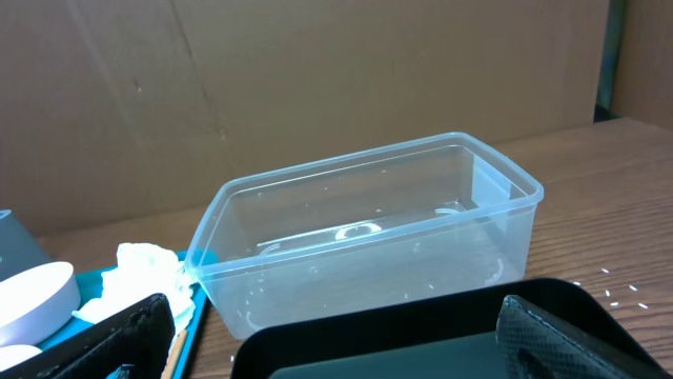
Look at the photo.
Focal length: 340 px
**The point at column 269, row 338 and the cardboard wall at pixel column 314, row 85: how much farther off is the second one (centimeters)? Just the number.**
28.2

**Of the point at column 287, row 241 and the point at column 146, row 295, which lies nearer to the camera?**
point at column 146, row 295

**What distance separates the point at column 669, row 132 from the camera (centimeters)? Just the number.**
53.0

